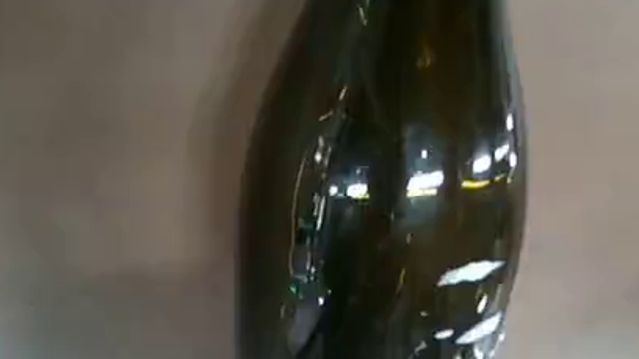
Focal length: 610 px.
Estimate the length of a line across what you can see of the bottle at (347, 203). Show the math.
Actual span ~ 7.5 cm
Edges: (243, 199), (522, 212)
Span in the image = sqrt((522 - 243)**2 + (212 - 199)**2) = 279 px
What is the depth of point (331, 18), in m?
0.144
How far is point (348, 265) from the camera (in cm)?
15.2
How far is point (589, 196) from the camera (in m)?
0.280
